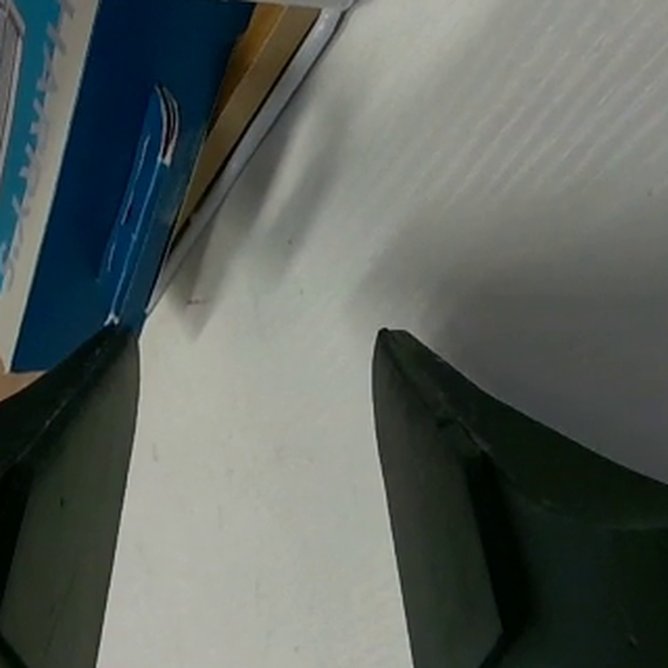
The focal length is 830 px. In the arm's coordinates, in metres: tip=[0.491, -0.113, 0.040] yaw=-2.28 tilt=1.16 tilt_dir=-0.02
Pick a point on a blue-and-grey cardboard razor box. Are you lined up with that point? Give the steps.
Blue-and-grey cardboard razor box: at (55, 99)
Going straight down, the gripper lands at: (368, 313)
Offset right in the image ~ -0.045 m
Offset up in the image ~ 0.043 m
Image right, in the arm's axes = (cos(yaw), sin(yaw)) = (cos(-2.28), sin(-2.28)) = (-0.651, -0.759)
Image up, in the arm's axes = (-sin(yaw), cos(yaw)) = (0.759, -0.651)
Move = offset right * image right + offset up * image up = -0.045 * (-0.651, -0.759) + 0.043 * (0.759, -0.651) = (0.062, 0.006) m
Goal = tip + move = (0.491, -0.113) + (0.062, 0.006) = (0.553, -0.107) m
Length of the move = sqrt(0.062**2 + 0.006**2) = 0.062 m
Lined up (within 0.02 m)? 0.062 >= 0.02, so no
